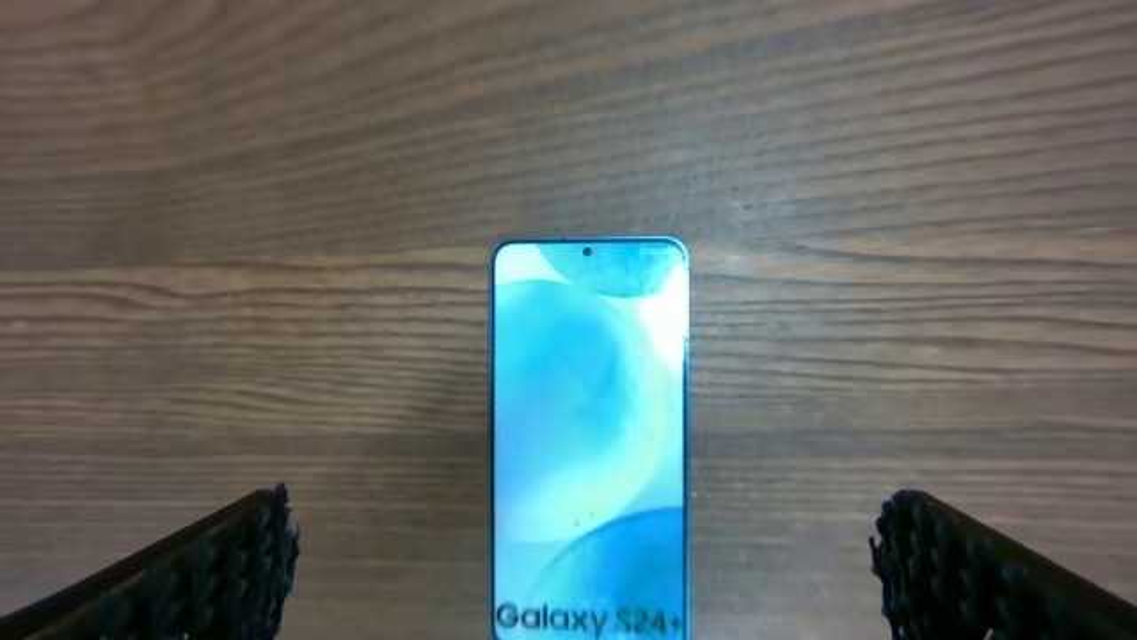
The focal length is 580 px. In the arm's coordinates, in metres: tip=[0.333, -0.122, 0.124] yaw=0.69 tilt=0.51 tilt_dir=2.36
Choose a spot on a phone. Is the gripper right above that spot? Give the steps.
Phone: pixel (590, 299)
Where the gripper would land: (586, 428)
Error right in the picture ≈ 0.002 m
Error up in the picture ≈ 0.048 m
Picture right, in the arm's axes = (cos(yaw), sin(yaw)) = (cos(0.69), sin(0.69)) = (0.771, 0.637)
Picture up, in the arm's axes = (-sin(yaw), cos(yaw)) = (-0.637, 0.771)
Move = error right × picture right + error up × picture up = 0.002 × (0.771, 0.637) + 0.048 × (-0.637, 0.771) = (-0.029, 0.038) m
Goal = tip + move = (0.333, -0.122) + (-0.029, 0.038) = (0.304, -0.084) m
Distance to move = √((-0.029)² + 0.038²) = 0.048 m
Lined up (within 0.02 m)? 0.048 ≥ 0.02, so no
